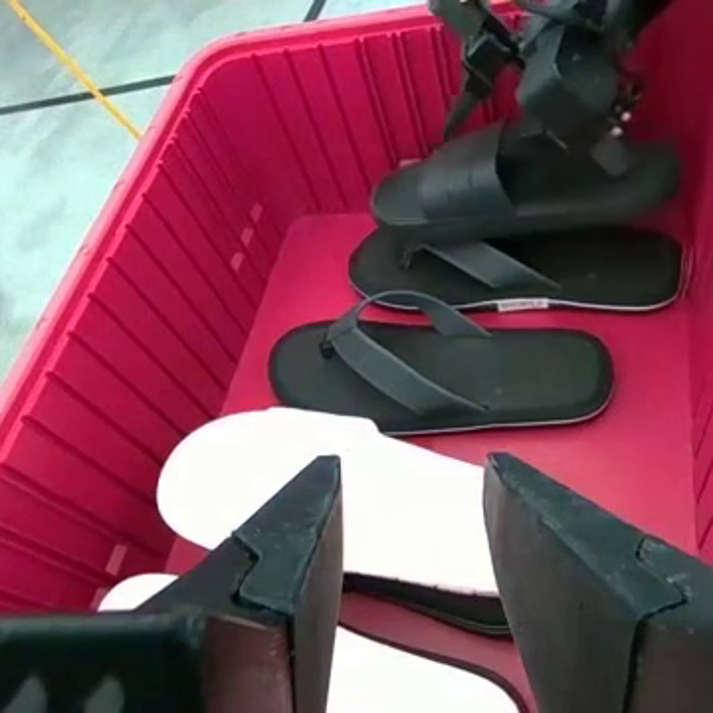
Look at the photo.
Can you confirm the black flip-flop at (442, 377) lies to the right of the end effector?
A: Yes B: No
A

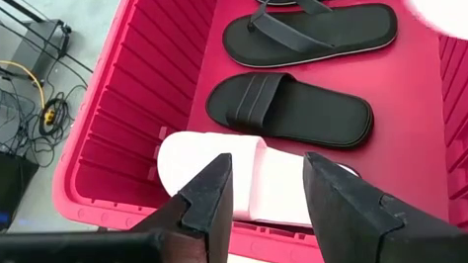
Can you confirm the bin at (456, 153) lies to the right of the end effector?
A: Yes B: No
A

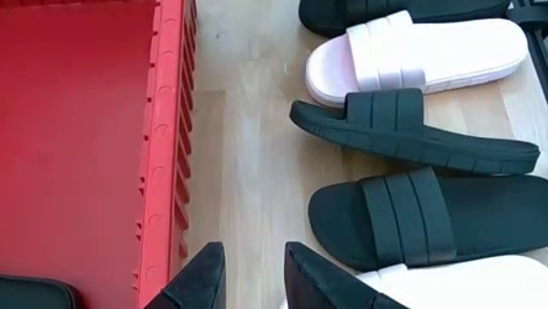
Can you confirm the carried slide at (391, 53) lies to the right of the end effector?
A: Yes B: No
A

